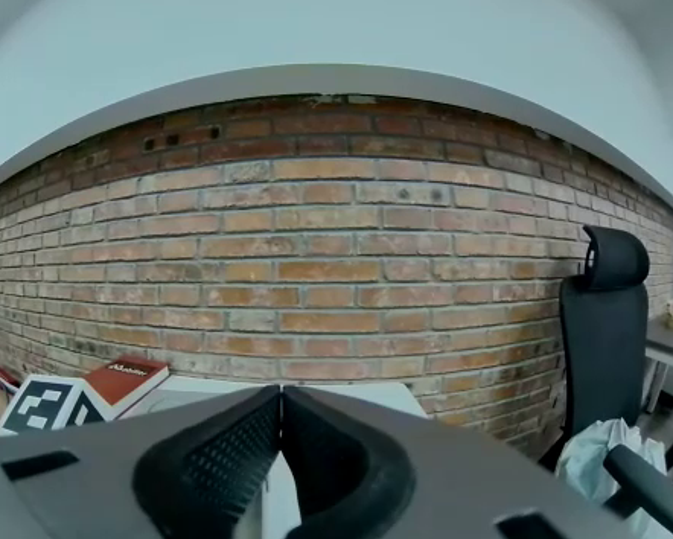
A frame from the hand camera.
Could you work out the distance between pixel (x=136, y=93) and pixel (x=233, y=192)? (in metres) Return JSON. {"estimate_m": 0.318}
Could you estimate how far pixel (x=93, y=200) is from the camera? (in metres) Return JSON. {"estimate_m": 0.407}
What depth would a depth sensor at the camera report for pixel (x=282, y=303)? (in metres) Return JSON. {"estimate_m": 0.491}
